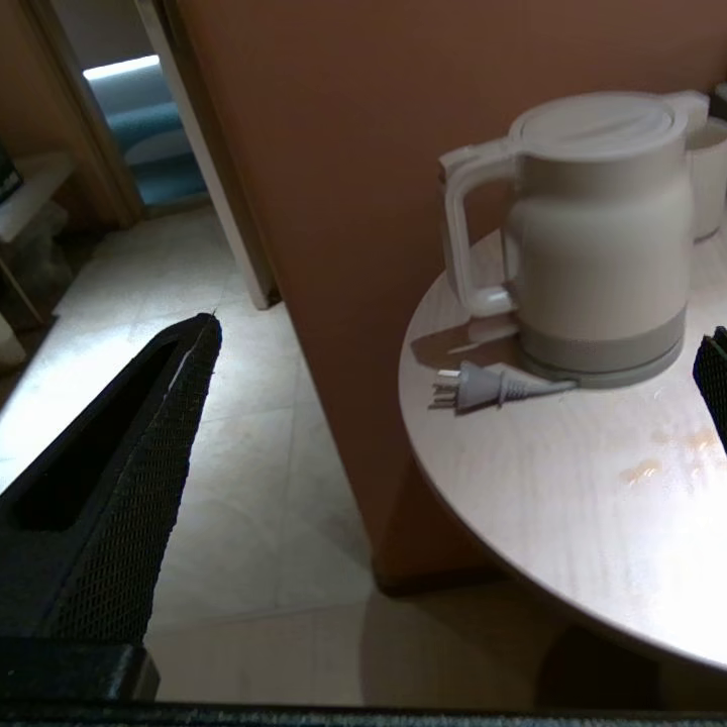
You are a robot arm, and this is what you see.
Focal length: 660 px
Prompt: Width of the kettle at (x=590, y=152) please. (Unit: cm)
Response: 17.9

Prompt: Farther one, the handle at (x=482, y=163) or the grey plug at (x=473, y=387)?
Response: grey plug

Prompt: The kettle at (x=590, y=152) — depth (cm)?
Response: 42.7

